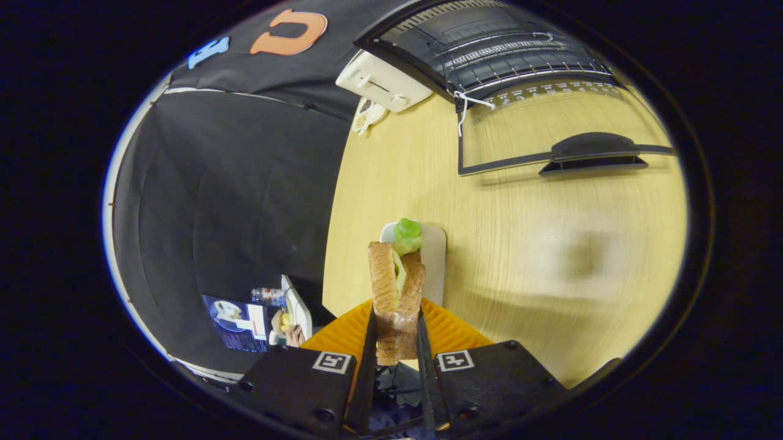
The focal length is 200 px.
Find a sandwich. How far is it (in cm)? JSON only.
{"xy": [400, 303], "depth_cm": 11.3}
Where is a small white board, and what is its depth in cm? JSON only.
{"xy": [433, 236], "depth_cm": 19.7}
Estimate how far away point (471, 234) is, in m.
0.192
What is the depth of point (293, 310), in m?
0.609
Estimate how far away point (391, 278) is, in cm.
12.3
